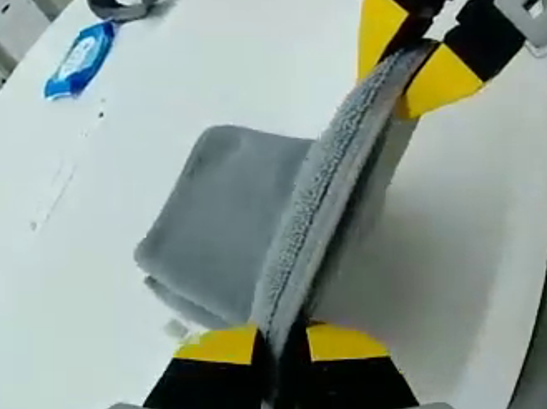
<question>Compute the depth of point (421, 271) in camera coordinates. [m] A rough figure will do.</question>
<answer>I'd estimate 0.27m.</answer>
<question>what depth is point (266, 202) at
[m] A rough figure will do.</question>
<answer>Approximately 0.34m.</answer>
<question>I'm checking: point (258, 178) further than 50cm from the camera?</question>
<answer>No</answer>
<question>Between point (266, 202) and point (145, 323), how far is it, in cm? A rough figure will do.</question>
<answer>17cm</answer>
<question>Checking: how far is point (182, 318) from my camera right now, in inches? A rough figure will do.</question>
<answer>About 12in.</answer>
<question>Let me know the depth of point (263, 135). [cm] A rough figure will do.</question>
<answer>Looks like 37cm.</answer>
